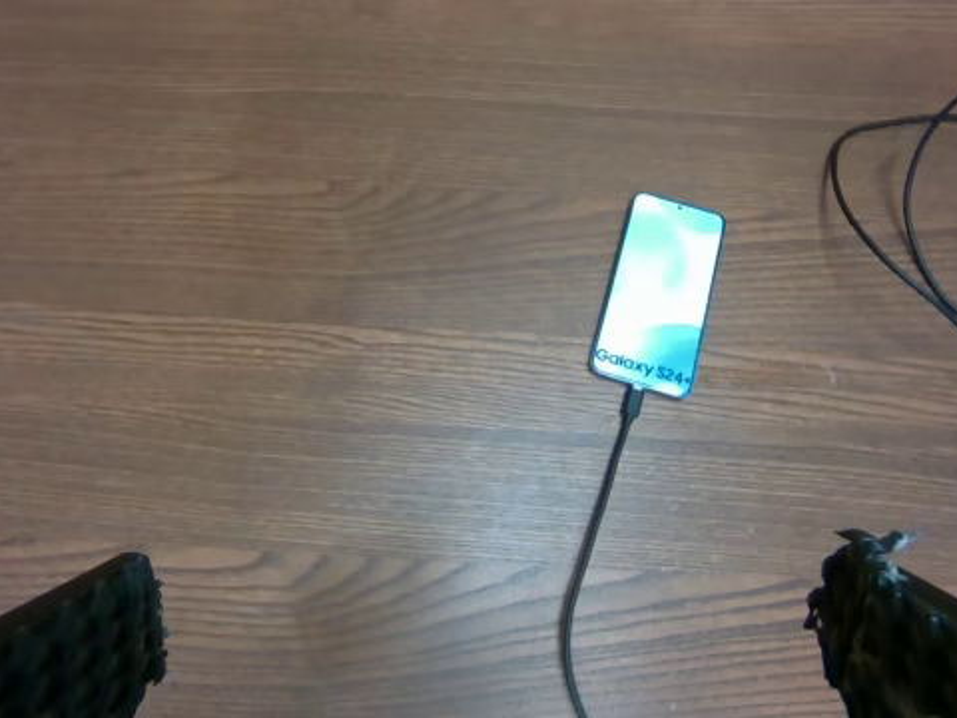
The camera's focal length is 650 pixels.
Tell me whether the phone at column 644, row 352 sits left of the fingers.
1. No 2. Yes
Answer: 1
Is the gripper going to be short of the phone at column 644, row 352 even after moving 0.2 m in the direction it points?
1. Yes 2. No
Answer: 1
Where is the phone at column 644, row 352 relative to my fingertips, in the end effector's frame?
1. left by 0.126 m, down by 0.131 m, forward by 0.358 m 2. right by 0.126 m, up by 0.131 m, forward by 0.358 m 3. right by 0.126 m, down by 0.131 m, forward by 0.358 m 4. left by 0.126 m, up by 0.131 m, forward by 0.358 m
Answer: 3
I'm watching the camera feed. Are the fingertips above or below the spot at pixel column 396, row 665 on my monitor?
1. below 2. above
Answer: 2
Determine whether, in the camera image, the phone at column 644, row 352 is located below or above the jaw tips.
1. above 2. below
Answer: 1
